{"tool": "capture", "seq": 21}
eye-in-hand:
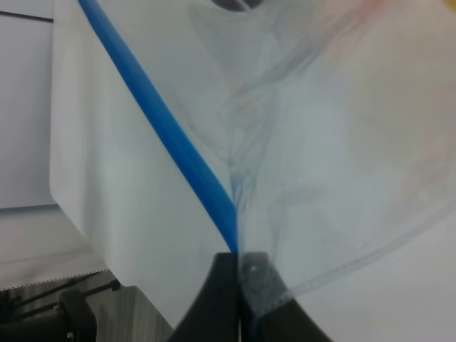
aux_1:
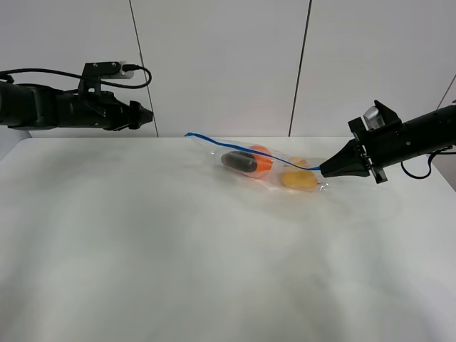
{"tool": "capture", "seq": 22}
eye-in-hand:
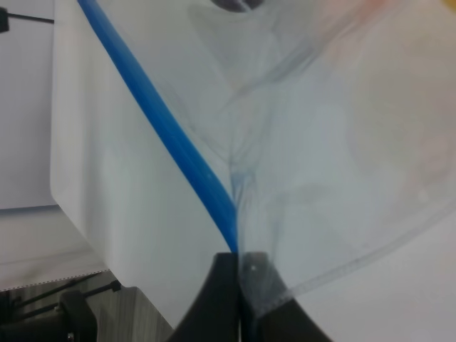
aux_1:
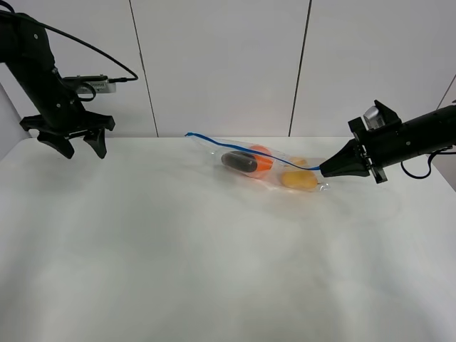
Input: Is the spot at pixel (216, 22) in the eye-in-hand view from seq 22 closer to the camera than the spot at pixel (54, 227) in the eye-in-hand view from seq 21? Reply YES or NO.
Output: YES
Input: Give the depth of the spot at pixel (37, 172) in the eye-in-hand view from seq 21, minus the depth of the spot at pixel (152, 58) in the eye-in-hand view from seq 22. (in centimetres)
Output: 45.0 centimetres
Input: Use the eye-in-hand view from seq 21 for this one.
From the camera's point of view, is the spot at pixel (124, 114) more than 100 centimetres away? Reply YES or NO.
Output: NO
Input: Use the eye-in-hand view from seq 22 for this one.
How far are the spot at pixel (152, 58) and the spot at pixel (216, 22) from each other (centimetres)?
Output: About 11.2 centimetres
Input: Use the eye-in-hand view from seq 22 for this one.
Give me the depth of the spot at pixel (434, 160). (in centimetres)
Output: About 23.9 centimetres
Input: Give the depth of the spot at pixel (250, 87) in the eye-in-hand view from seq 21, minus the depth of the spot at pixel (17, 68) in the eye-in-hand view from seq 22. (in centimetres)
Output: -39.7 centimetres
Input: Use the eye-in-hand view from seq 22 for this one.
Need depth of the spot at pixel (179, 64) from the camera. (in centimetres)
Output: About 44.4 centimetres
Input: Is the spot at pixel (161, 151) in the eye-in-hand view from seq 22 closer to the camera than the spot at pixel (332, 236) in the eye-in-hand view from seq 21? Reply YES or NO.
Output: NO
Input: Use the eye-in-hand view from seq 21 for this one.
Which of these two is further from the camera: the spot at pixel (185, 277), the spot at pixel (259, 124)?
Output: The spot at pixel (185, 277)
